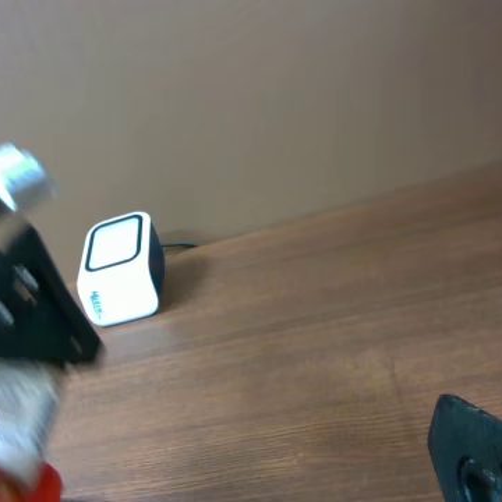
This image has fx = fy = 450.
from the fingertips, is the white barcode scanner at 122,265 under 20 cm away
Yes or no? no
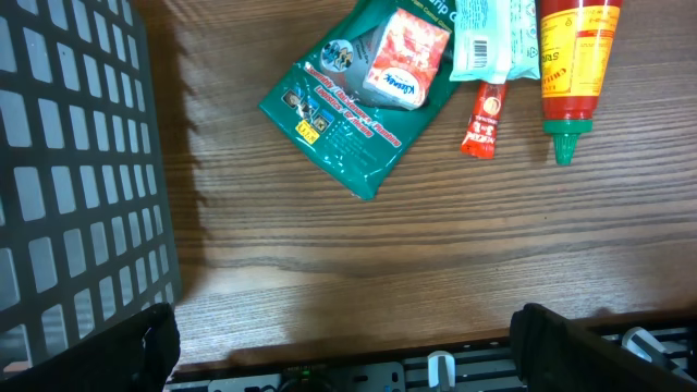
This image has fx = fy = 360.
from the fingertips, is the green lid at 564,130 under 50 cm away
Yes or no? yes
